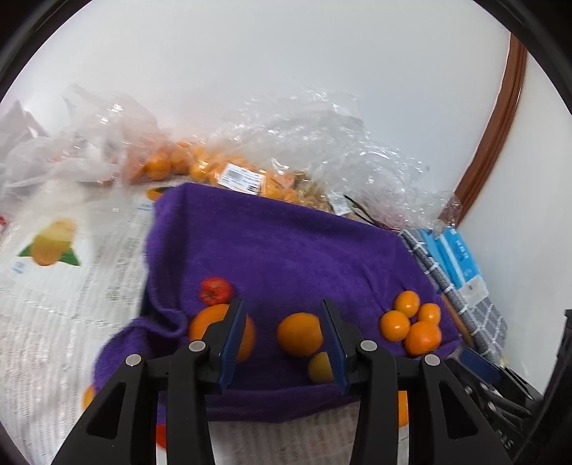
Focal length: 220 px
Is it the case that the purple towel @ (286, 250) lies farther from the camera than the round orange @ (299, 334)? yep
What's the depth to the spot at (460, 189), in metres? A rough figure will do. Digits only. 0.50
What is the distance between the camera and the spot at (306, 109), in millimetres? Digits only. 328
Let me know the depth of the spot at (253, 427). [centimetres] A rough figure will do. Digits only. 11
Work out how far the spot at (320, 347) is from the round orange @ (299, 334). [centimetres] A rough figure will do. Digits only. 2
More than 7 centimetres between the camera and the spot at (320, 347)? yep
